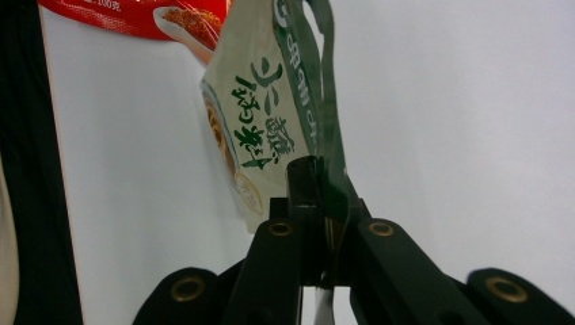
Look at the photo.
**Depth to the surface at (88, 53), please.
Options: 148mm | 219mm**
219mm

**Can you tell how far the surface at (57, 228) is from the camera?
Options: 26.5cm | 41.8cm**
26.5cm

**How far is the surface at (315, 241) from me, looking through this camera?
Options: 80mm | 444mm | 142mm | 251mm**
80mm

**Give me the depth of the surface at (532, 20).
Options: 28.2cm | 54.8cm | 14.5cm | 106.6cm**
28.2cm

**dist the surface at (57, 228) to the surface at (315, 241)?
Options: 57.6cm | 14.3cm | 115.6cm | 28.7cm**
28.7cm

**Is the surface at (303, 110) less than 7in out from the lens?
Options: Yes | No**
Yes

